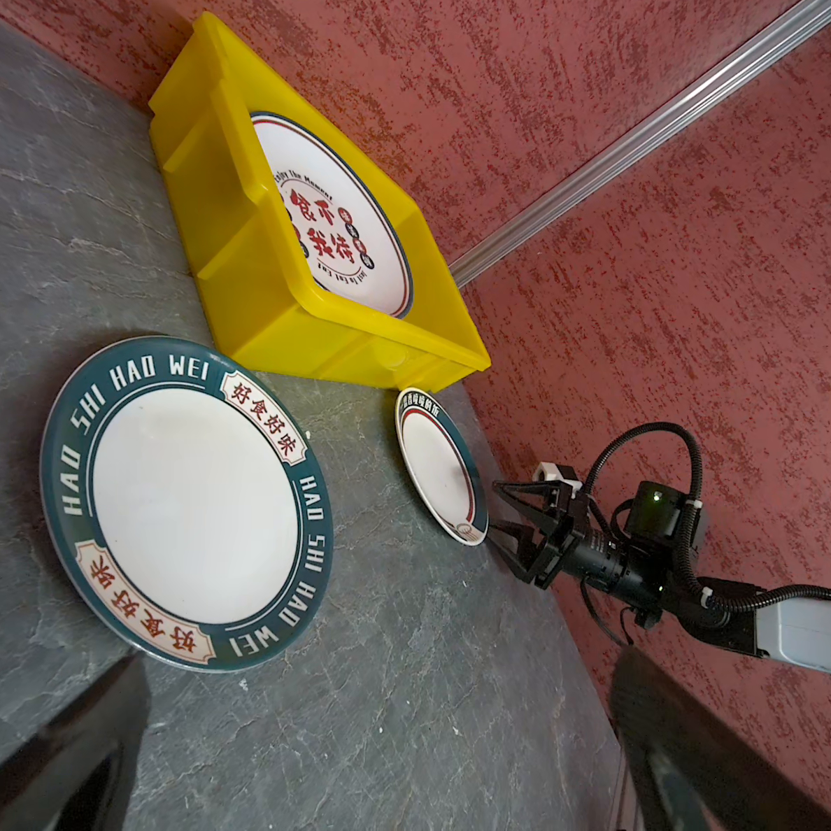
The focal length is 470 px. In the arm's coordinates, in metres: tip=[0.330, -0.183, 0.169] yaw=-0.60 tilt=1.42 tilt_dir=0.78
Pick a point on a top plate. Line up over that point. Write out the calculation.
Top plate: pixel (345, 234)
Spot straight below the gripper: (18, 806)
Offset right in the image: about 0.040 m
Offset up in the image: about 0.409 m
Image right, in the arm's axes = (cos(yaw), sin(yaw)) = (cos(-0.60), sin(-0.60)) = (0.825, -0.565)
Image up, in the arm's axes = (-sin(yaw), cos(yaw)) = (0.565, 0.825)
Move = offset right * image right + offset up * image up = 0.040 * (0.825, -0.565) + 0.409 * (0.565, 0.825) = (0.264, 0.315) m
Goal = tip + move = (0.330, -0.183) + (0.264, 0.315) = (0.594, 0.132) m
Distance to move = sqrt(0.264^2 + 0.315^2) = 0.411 m
Lined up before the move (within 0.02 m)? 0.411 >= 0.02, so no
